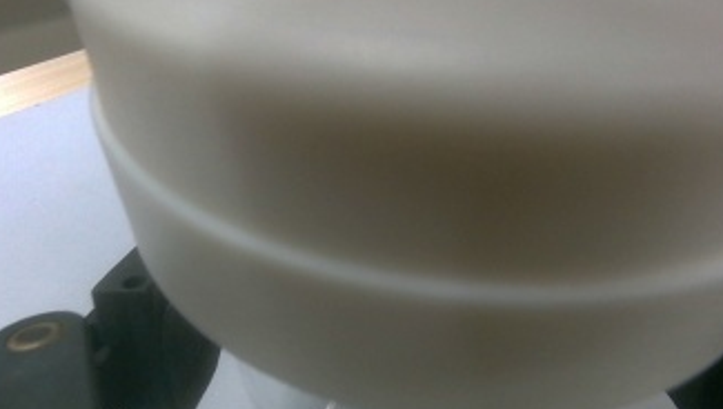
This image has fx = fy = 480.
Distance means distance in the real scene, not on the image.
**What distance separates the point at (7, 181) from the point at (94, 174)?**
About 3.3 centimetres.

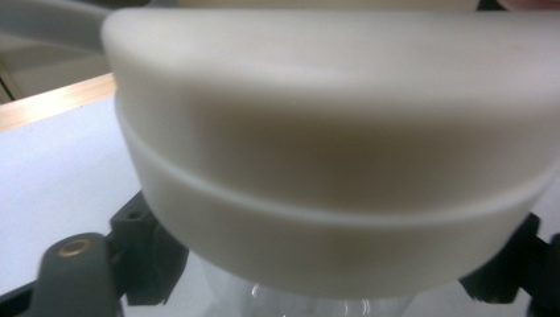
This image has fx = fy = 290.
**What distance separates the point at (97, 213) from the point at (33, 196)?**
About 4.2 centimetres.

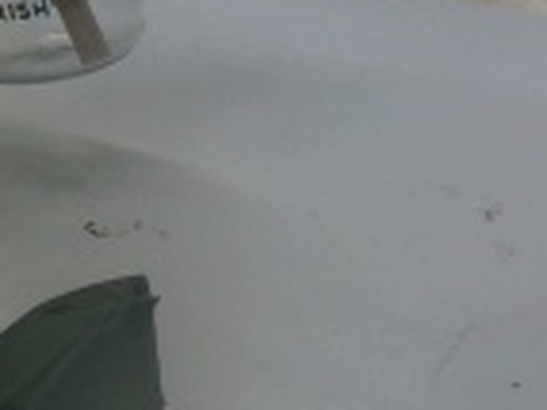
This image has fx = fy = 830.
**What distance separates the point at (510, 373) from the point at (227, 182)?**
About 14.5 centimetres.

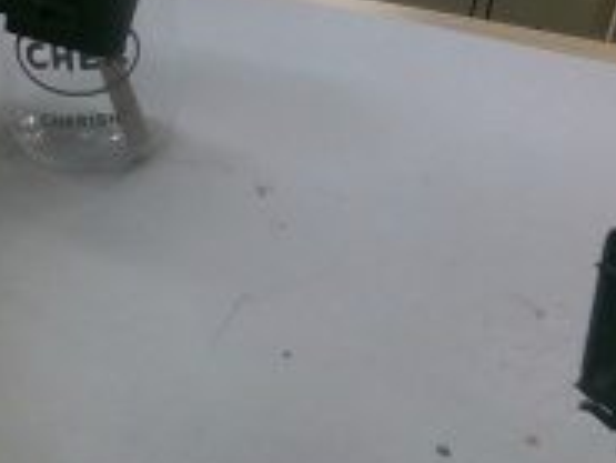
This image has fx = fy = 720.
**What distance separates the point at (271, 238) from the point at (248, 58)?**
About 16.8 centimetres.

